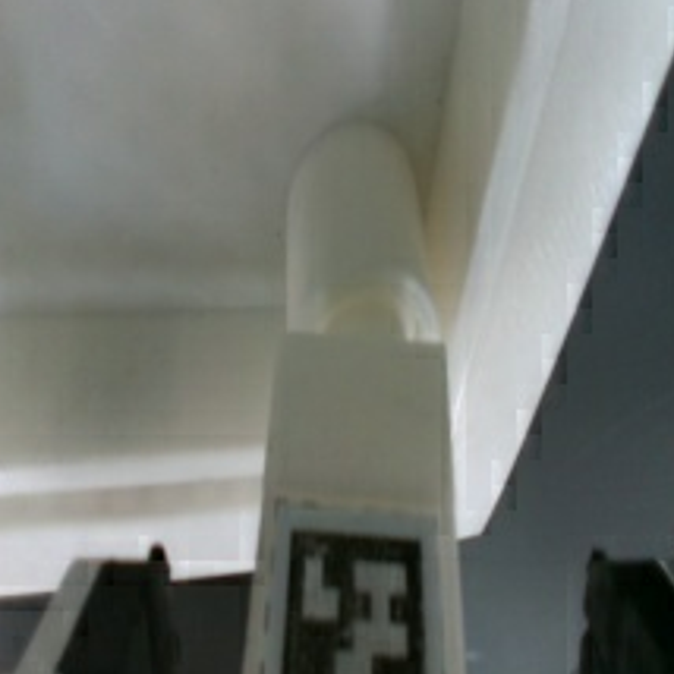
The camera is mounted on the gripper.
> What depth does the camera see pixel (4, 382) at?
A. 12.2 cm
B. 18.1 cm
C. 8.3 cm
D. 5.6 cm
A.
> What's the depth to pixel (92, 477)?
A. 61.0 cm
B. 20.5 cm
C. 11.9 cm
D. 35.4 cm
C.
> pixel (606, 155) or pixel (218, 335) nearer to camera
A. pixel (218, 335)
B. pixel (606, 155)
B.
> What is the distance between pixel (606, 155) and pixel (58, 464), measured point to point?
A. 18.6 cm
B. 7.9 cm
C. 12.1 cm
C.
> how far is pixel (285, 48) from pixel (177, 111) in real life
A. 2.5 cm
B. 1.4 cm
A.
